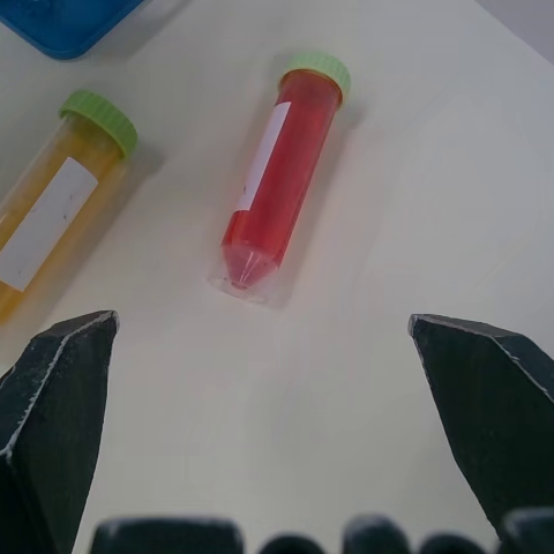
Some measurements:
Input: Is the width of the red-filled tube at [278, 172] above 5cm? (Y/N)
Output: N
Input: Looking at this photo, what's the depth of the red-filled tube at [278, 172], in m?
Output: The red-filled tube at [278, 172] sits about 0.210m away.
